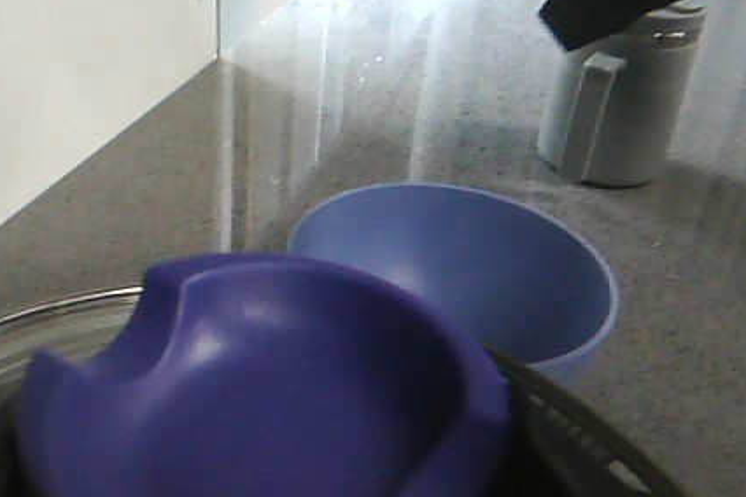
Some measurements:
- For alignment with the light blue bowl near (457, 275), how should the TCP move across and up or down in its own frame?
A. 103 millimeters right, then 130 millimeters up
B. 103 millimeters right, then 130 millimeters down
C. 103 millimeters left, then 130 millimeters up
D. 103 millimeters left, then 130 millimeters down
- B.
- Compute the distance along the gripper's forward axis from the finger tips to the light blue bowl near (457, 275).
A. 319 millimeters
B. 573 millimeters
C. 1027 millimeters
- A.
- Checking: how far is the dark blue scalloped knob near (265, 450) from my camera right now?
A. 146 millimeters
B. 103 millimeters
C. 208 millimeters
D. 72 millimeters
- B.
